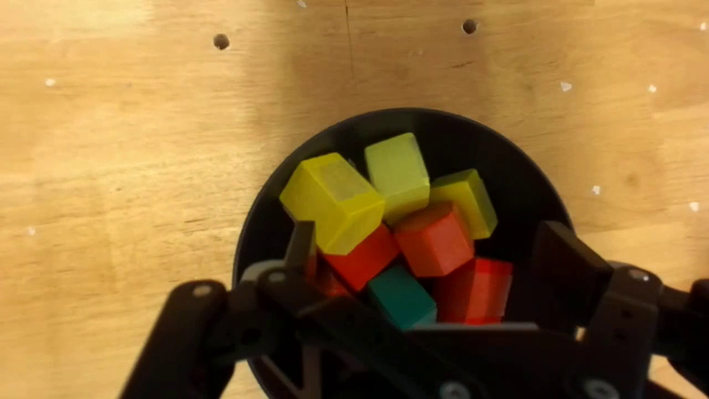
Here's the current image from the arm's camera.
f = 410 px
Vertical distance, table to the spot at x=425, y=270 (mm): 49
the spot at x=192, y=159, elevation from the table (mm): 0
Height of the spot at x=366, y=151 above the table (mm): 42
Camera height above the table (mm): 257
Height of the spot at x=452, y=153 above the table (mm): 44
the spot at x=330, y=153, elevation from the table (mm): 48
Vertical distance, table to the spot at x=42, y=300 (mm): 0
